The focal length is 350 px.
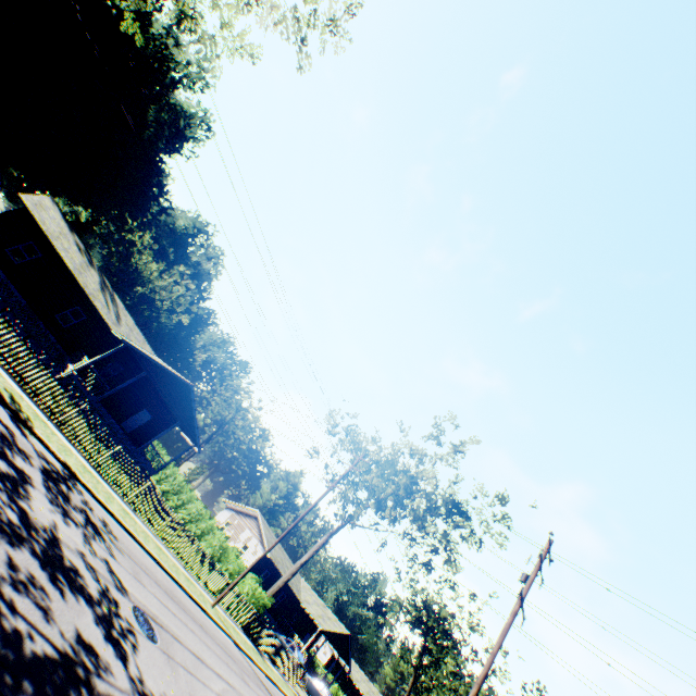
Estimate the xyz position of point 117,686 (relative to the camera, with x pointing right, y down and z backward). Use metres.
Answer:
(-3.96, 5.83, -5.98)

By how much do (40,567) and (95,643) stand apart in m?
1.68

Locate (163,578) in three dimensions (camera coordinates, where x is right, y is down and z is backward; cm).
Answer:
(-728, 908, -1374)

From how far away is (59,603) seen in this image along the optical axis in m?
6.07

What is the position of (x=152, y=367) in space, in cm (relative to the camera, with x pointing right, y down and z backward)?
(-1462, 143, -2606)

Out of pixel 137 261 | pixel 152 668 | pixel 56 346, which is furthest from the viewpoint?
pixel 137 261

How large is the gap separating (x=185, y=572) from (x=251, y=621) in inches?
338

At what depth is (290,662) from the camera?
26.3 meters

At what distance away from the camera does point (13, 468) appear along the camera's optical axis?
8047 mm

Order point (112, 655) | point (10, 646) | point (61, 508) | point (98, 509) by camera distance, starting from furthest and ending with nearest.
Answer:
point (98, 509)
point (61, 508)
point (112, 655)
point (10, 646)

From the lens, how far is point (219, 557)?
27.0 metres

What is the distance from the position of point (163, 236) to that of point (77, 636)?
87.5 metres

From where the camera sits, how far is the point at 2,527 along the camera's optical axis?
19.8ft

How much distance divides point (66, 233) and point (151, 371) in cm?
1303

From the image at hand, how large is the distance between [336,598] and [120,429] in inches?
2992

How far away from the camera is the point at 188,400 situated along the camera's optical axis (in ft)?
92.8

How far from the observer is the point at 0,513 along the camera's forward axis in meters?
6.27

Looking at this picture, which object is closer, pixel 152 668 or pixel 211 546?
pixel 152 668

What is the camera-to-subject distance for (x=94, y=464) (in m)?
15.4

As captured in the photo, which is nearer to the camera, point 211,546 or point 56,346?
point 56,346

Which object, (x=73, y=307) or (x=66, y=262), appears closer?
(x=66, y=262)

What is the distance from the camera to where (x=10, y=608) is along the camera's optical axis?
4.90m

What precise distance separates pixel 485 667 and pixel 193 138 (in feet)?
259
